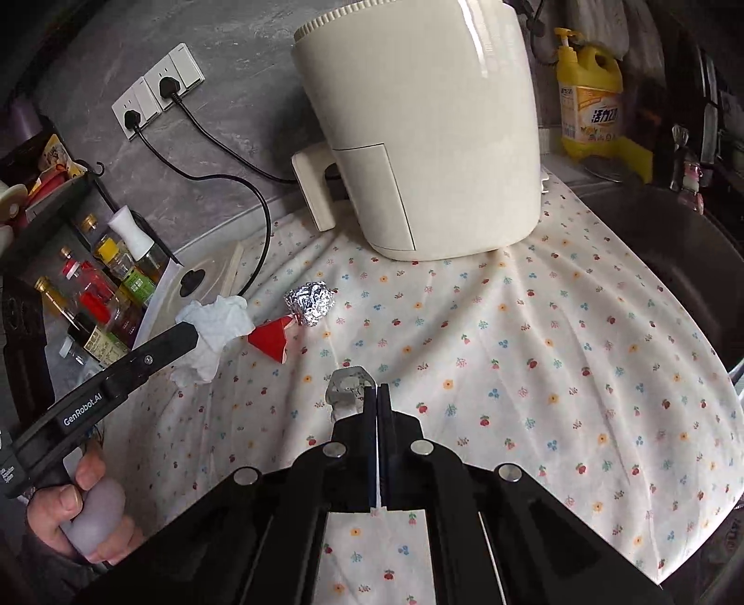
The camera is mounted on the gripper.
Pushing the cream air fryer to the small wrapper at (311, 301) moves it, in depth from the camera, farther
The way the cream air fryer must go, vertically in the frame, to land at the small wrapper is down.
